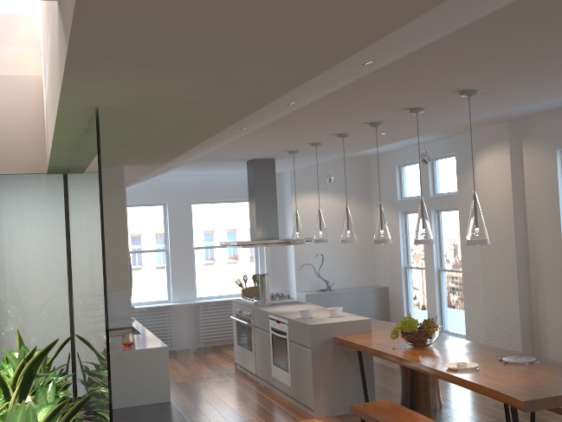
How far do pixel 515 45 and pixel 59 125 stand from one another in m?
2.22

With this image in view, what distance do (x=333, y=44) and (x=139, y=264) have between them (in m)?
9.38

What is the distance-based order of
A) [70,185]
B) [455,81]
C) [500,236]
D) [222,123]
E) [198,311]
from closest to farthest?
[222,123]
[455,81]
[70,185]
[500,236]
[198,311]

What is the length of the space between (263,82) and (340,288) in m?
8.80

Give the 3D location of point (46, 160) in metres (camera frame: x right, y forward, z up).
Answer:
(-1.96, 6.57, 0.42)

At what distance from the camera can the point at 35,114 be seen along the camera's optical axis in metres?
6.56

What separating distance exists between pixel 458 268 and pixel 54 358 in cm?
531

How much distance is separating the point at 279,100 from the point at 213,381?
5968 mm

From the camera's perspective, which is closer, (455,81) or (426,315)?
(455,81)

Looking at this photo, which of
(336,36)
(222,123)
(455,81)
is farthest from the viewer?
(455,81)

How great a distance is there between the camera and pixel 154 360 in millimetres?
6210

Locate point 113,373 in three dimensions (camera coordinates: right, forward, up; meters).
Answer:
(-1.30, 6.11, -1.27)

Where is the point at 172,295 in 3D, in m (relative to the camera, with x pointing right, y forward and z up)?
(-1.57, 11.37, -1.24)

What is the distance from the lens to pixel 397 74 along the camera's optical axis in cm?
419

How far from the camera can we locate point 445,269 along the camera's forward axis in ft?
32.2

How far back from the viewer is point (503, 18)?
122 inches

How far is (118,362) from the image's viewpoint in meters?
6.13

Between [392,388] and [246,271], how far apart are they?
14.5 ft

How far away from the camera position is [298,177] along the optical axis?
450 inches

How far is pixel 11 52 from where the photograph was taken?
6667 mm

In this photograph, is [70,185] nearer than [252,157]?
Yes

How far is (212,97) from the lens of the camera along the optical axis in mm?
3173

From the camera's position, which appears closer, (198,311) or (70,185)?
(70,185)
